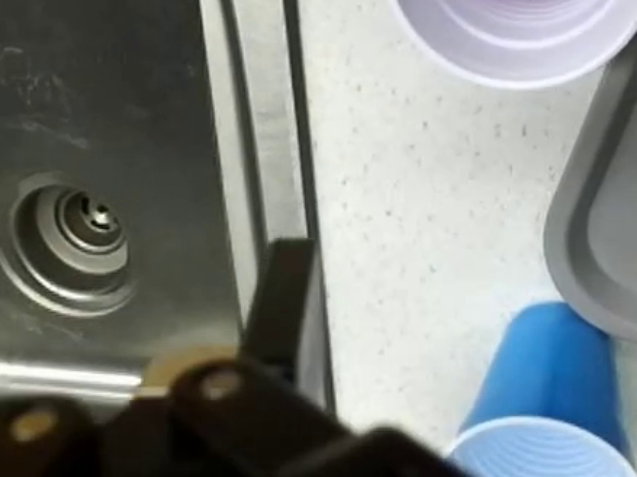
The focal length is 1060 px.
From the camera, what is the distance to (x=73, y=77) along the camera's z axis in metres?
0.701

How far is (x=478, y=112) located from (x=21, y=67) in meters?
0.347

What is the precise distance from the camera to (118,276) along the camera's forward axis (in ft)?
2.614

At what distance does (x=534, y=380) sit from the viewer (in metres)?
0.467

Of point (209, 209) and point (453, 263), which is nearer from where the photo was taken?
point (453, 263)

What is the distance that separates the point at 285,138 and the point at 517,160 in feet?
0.379

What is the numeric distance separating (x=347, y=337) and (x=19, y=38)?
300mm

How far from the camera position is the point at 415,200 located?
1.741 feet

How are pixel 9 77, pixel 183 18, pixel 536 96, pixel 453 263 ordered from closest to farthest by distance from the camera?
pixel 536 96 → pixel 453 263 → pixel 183 18 → pixel 9 77

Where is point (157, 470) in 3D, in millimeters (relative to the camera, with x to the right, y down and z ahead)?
(-16, 24, 113)

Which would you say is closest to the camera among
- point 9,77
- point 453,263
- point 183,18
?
point 453,263

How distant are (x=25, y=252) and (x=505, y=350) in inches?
16.60

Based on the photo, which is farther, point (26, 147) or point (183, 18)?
point (26, 147)

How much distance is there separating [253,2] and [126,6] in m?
0.191

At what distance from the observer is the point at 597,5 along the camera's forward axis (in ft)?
1.246

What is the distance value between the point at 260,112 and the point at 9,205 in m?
0.315

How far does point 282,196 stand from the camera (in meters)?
0.547

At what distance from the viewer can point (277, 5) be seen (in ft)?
1.622

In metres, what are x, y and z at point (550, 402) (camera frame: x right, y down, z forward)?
(0.099, 0.069, 0.448)

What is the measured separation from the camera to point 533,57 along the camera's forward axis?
0.375 meters

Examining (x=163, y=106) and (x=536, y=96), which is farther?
(x=163, y=106)

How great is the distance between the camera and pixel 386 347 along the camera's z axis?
0.580 meters

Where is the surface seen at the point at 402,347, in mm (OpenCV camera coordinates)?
(46, 58, 578)
